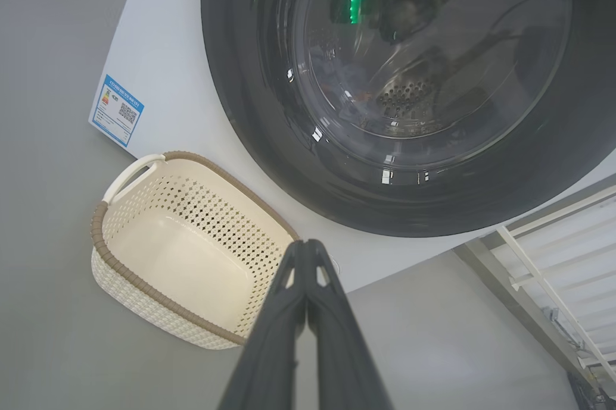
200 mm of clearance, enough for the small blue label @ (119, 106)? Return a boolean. True
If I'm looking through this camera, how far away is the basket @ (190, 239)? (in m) About 0.506 m
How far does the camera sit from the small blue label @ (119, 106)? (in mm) About 429 mm
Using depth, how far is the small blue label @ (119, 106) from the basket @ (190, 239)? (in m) About 0.236 m
